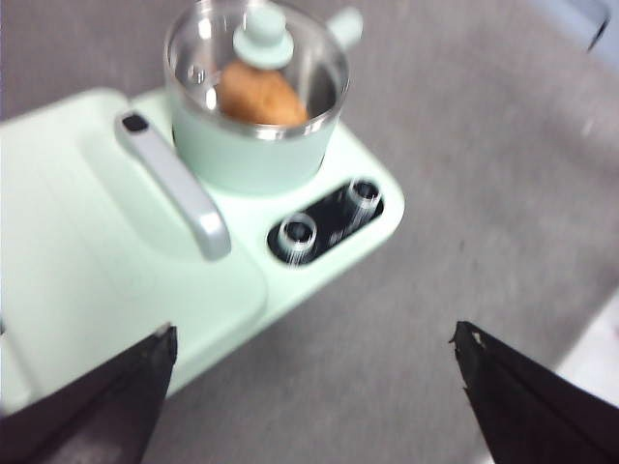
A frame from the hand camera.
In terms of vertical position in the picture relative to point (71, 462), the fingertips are further up.
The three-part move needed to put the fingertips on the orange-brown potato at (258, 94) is 2.0 inches left, 2.0 inches up and 11.2 inches forward.
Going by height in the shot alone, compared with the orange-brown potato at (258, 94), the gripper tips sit lower.
